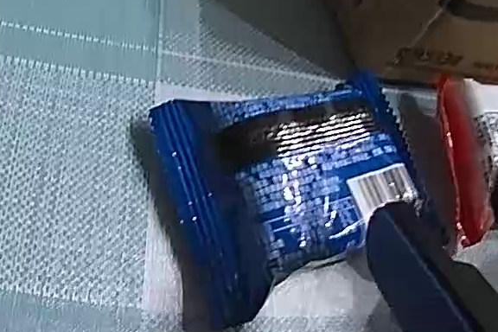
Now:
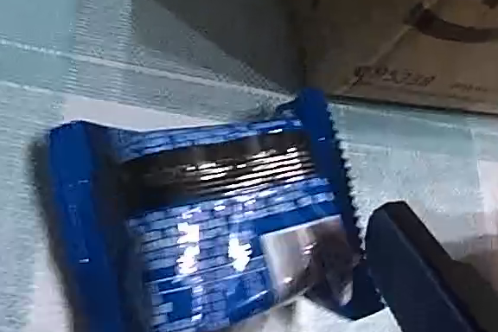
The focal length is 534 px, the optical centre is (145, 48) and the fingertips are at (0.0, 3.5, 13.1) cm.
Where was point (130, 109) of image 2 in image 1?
[213, 92]
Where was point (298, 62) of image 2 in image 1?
[345, 51]
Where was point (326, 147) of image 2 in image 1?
[383, 114]
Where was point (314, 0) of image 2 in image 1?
out of view
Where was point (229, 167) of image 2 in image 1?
[314, 126]
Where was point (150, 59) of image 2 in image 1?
[221, 52]
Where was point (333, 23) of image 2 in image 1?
[372, 16]
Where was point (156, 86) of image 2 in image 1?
[229, 74]
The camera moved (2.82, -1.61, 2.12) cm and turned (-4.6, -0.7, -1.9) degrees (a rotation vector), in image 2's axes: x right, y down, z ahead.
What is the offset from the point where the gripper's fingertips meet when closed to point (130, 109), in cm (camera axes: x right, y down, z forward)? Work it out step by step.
In image 1: (213, 92)
Lens distortion: small
Without the rotation = (213, 92) rotated by (4.6, 0.7, 1.9) degrees = (219, 51)
Parallax in x = 219 - 130 = 89 px
Pixels from centre = 219 - 145 = 74 px
Depth = (focal length × move right - pixels from centre × move ahead) / parallax = (534 × 2.82 - 74 × 2.12) / 89 = (1505.88 - 156.88) / 89 = 1349 / 89 = 15.2 cm
Right of the camera = (x - centre x) × depth / focal length = (130 - 145) × 15.2 / 534 = -0.4 cm
Down from the camera = (y - centre y) × depth / focal length = (109 - 48) × 15.2 / 534 = 1.7 cm
From the fingertips = (right, down, depth) - fingertips = (-0.4, 1.7, 15.2) - (0.0, 3.5, 13.1) = (-0.4, -1.8, 2.1) cm
If I closed now, would that point be between the fingertips? no
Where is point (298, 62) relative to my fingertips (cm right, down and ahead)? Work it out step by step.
In image 1: (345, 51)
Lens distortion: too large to triangulate
Depth by eye ≈ 17.9 cm
Right of the camera ≈ 5.3 cm
Down from the camera ≈ 0.5 cm
From the fingertips = (right, down, depth) - fingertips = (5.3, 0.5, 17.9) - (0.0, 3.5, 13.1) = (5.3, -3.0, 4.8) cm
If I closed now, would that point be between the fingertips? no
